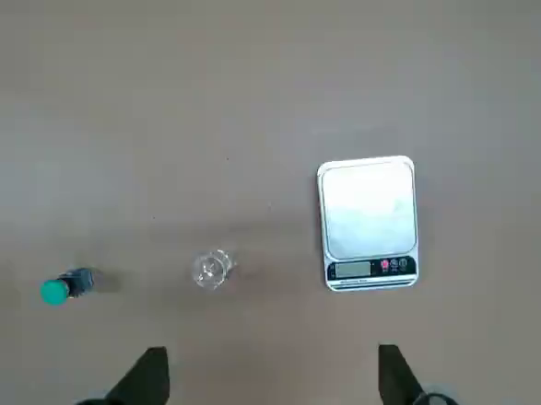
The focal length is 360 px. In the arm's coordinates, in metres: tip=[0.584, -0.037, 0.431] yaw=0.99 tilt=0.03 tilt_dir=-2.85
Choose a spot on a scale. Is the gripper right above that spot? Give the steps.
Scale: at (367, 195)
Spot straight below the gripper: (298, 231)
Offset right in the image ≈ 0.104 m
Offset up in the image ≈ 0.057 m
Image right, in the arm's axes = (cos(yaw), sin(yaw)) = (cos(0.99), sin(0.99)) = (0.549, 0.836)
Image up, in the arm's axes = (-sin(yaw), cos(yaw)) = (-0.836, 0.549)
Move = offset right × image right + offset up × image up = 0.104 × (0.549, 0.836) + 0.057 × (-0.836, 0.549) = (0.009, 0.118) m
Goal = tip + move = (0.584, -0.037) + (0.009, 0.118) = (0.593, 0.081) m
Distance to move = √(0.009² + 0.118²) = 0.118 m
Lined up (within 0.02 m)? 0.118 ≥ 0.02, so no
